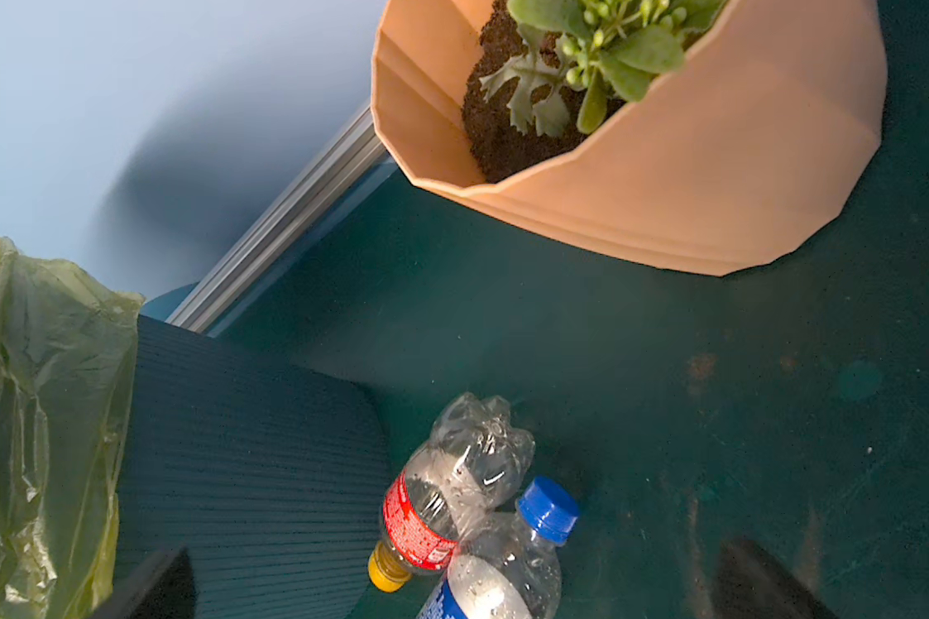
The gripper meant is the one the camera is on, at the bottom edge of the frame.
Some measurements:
hand-cam up/down offset from the gripper axis to the peach flower pot near (719, 169): Up: 2.6 centimetres.
the peach flower pot near (719, 169) left-right relation to gripper: Right.
fingertip plane to the peach flower pot near (719, 169): 12.0 centimetres.
